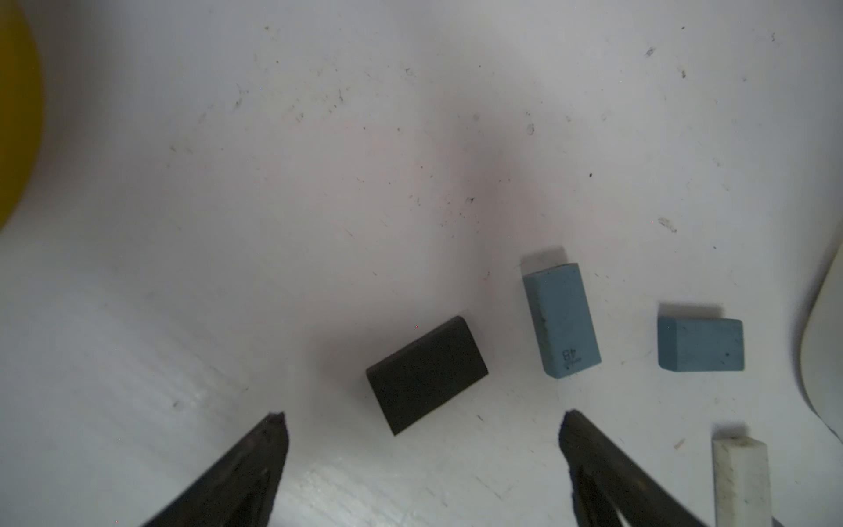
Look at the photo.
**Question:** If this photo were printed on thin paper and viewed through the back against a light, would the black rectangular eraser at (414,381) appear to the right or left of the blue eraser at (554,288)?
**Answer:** right

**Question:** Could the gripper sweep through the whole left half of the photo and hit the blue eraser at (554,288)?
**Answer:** no

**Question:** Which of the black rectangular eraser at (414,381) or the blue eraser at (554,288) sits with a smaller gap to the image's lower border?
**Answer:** the black rectangular eraser

